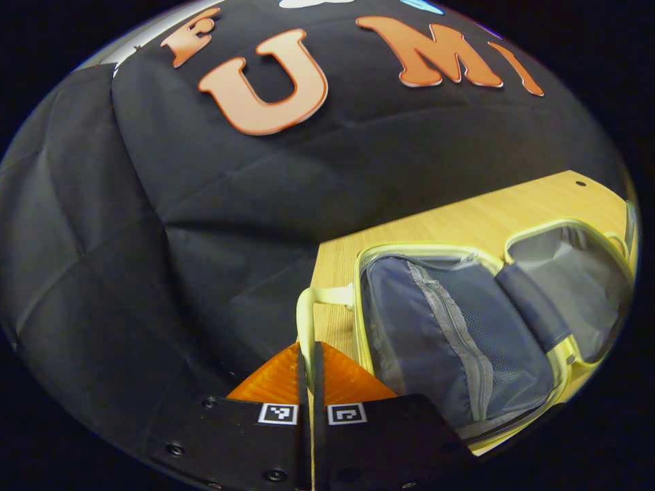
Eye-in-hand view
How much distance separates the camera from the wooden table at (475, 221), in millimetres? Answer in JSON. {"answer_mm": 464}
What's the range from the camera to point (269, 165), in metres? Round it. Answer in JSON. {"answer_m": 0.52}
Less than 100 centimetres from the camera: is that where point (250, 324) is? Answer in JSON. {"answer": true}
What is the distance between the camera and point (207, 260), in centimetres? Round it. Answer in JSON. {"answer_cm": 59}
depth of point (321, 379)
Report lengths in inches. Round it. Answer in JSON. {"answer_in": 4}
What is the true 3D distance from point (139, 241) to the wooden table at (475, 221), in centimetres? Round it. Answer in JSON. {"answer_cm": 91}
